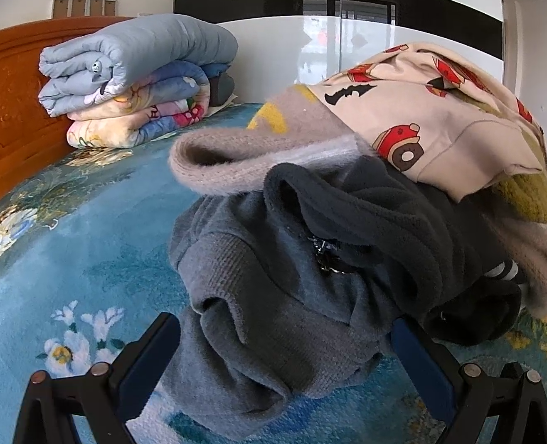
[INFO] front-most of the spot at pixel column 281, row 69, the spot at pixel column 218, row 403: the spot at pixel column 218, row 403
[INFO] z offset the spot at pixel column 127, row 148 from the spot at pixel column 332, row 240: 20.8in
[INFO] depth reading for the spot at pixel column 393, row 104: 6.2in
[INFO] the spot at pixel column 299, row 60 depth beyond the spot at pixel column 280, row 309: 43.8in
